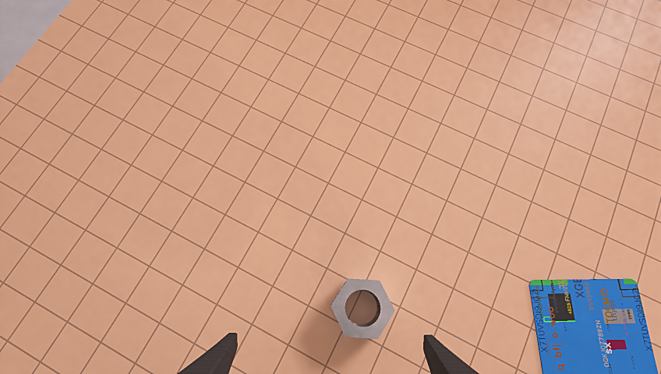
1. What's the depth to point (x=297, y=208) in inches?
The camera is separated from point (x=297, y=208) by 7.7in.
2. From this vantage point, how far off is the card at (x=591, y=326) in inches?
In camera coordinates, the card at (x=591, y=326) has a depth of 7.0in.
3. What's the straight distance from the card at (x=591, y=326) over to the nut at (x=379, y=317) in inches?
The real-world distance between the card at (x=591, y=326) and the nut at (x=379, y=317) is approximately 4.1in.
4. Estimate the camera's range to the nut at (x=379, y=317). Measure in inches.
The distance from the camera to the nut at (x=379, y=317) is 6.6in.
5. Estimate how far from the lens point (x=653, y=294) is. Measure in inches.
From where the picture was taken, point (x=653, y=294) is about 7.2in away.
